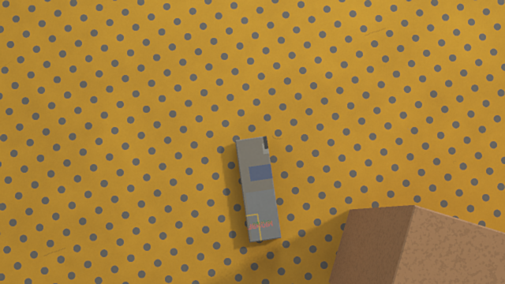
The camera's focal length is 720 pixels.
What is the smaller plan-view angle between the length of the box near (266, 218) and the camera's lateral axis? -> 82°
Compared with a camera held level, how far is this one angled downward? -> 84°
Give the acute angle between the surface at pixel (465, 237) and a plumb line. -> 90°
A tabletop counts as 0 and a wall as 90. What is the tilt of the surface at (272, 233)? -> 0°
